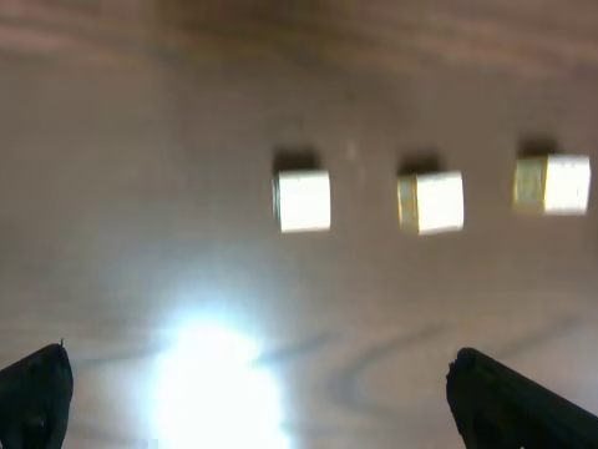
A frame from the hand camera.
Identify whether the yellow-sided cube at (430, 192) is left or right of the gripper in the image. Right.
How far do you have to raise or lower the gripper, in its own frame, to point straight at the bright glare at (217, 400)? 16.2 cm down.
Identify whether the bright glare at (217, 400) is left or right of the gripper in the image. Left.
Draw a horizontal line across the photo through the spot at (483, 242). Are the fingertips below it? Yes.
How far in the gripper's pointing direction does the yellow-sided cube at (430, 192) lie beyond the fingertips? 16.1 cm.
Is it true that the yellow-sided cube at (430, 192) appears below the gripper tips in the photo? No.
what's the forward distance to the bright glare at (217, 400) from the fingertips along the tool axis 12.9 cm.
